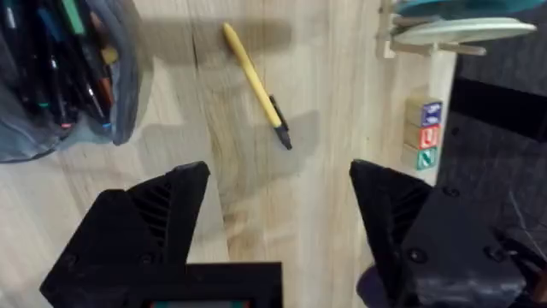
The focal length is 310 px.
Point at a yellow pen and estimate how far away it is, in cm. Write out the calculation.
Pixel: (276, 119)
Edge pixels: (225, 23), (291, 147)
Apparent size = sqrt((291 - 225)^2 + (147 - 23)^2) = 140 px
Real size ≈ 14.4 cm
Distance = focal length * real size / apparent size = 310 * 14.4 / 140 = 31.9 cm
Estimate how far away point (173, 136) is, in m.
0.309
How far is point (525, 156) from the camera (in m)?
2.033
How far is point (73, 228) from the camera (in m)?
0.311
